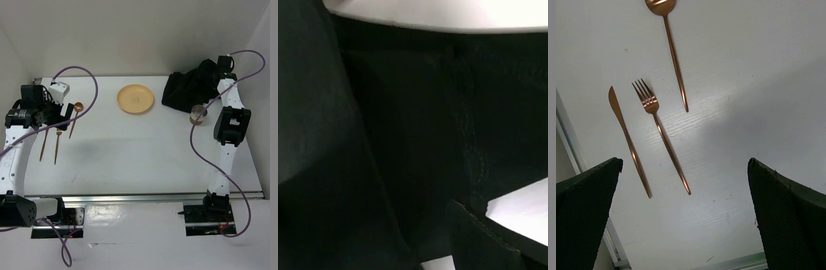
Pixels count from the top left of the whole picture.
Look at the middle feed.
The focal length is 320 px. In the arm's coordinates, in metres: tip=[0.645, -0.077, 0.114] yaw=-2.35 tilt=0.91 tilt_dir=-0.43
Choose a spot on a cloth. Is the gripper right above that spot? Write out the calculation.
Cloth: pixel (343, 136)
Where the gripper would land: (370, 201)
Gap right in the picture ~ -0.008 m
Gap up in the picture ~ 0.033 m
Picture right, in the arm's axes = (cos(yaw), sin(yaw)) = (cos(-2.35), sin(-2.35)) = (-0.703, -0.711)
Picture up, in the arm's axes = (-sin(yaw), cos(yaw)) = (0.711, -0.703)
Move = gap right * picture right + gap up * picture up = -0.008 * (-0.703, -0.711) + 0.033 * (0.711, -0.703) = (0.029, -0.018) m
Target = tip + move = (0.645, -0.077) + (0.029, -0.018) = (0.674, -0.095) m
Length of the move = sqrt(0.029**2 + (-0.018)**2) = 0.034 m
Lined up (within 0.02 m)? 0.034 >= 0.02, so no
